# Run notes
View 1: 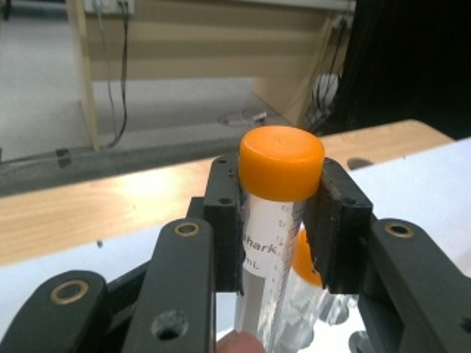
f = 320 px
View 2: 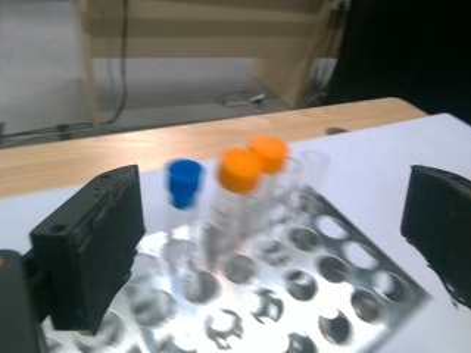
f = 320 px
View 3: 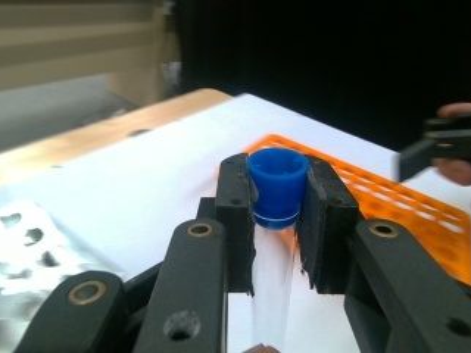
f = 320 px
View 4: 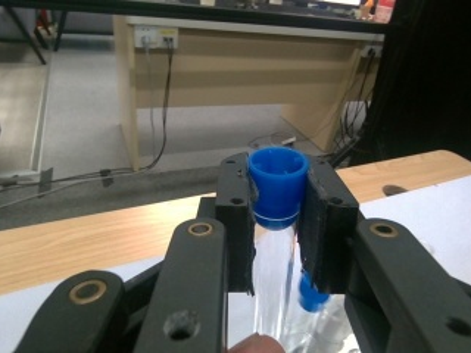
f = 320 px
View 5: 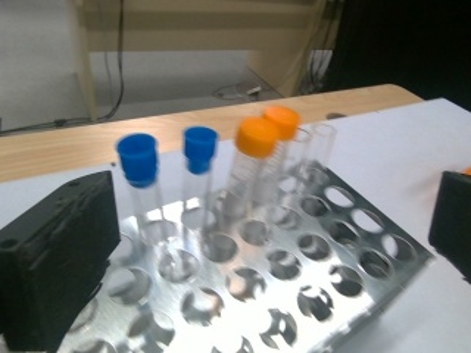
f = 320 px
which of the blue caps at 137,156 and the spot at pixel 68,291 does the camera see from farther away The blue caps at 137,156
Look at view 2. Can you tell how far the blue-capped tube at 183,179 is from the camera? Approx. 5.4 inches
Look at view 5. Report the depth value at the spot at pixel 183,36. Approx. 58.3 inches
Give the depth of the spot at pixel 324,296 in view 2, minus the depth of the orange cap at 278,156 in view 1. 3.1 inches
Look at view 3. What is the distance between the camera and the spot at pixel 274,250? Approx. 4.3 inches
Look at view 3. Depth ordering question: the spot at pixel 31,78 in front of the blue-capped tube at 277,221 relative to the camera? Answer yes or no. No
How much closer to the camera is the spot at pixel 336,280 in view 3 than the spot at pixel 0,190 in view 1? 44.7 inches
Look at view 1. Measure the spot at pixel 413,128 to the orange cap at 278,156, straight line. Approx. 23.3 inches
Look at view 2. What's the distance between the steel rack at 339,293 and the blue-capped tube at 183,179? Approx. 3.9 inches
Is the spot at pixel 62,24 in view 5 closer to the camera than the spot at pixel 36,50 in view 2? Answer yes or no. No
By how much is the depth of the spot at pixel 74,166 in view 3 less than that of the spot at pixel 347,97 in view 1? 40.6 inches
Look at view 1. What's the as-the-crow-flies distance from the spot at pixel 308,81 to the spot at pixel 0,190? Approx. 61.1 inches
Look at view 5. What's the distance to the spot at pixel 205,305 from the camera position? Approx. 5.6 inches
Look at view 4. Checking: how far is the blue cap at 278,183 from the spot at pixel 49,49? Approx. 154.8 inches
